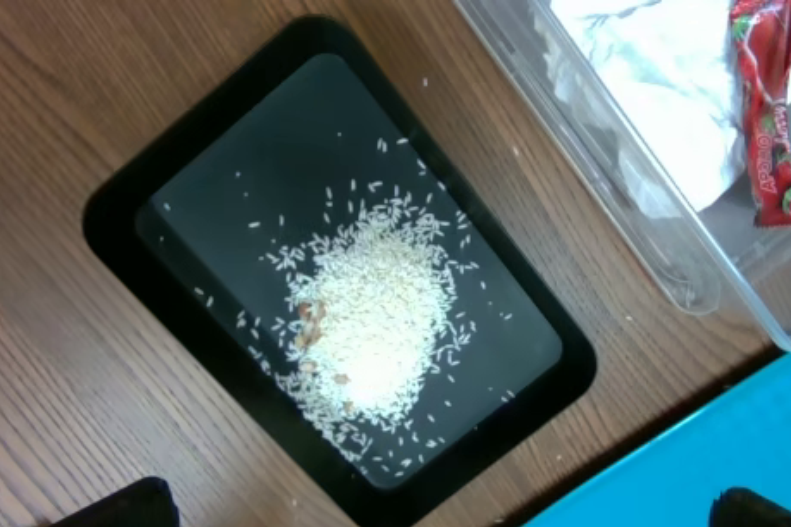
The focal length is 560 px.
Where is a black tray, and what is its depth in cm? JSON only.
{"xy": [243, 164], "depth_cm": 34.3}
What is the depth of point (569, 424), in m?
0.40
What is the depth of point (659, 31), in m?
0.32
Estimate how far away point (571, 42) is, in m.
0.29
